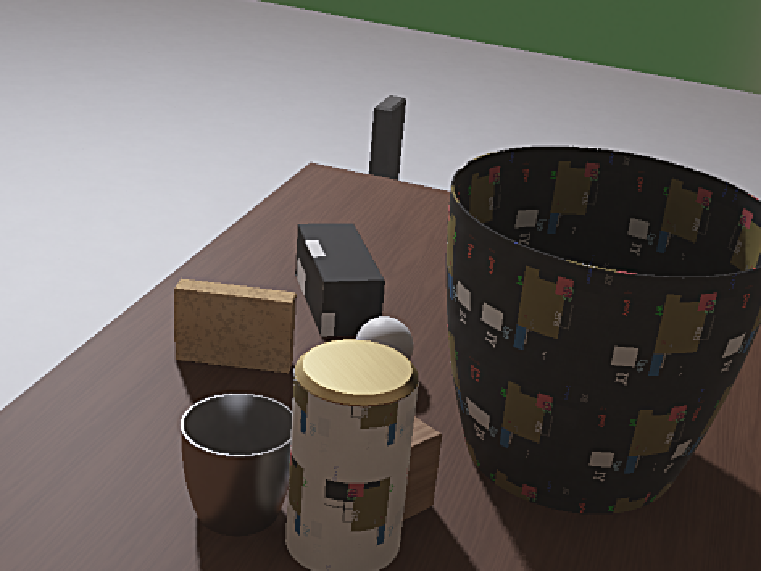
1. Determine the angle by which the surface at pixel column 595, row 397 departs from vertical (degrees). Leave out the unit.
9
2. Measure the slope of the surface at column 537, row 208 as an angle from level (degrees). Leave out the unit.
86
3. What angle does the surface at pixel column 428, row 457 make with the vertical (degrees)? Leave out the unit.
0
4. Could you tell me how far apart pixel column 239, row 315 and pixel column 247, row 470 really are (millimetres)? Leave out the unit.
203
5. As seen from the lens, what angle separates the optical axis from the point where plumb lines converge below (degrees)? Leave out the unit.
64
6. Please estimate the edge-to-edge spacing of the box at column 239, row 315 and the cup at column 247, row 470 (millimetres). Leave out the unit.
134
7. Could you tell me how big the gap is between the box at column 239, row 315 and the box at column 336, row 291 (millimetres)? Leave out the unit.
46
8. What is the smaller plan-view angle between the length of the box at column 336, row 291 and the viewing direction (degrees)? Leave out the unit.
16
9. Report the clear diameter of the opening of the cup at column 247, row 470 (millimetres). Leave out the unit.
63
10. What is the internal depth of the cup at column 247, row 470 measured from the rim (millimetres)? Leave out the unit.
54
